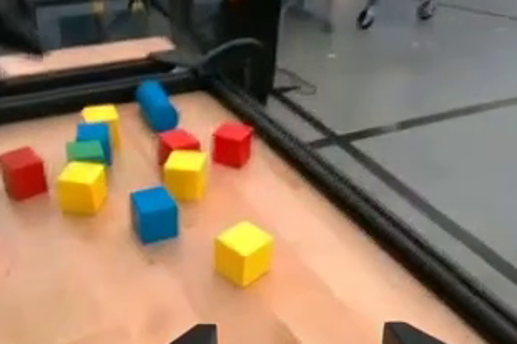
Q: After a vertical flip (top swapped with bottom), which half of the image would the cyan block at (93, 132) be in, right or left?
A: left
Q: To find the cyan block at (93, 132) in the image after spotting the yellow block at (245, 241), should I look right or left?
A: left
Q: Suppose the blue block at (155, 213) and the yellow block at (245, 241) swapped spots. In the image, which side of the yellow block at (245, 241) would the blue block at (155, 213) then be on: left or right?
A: right
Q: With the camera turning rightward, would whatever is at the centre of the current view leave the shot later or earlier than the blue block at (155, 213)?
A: later
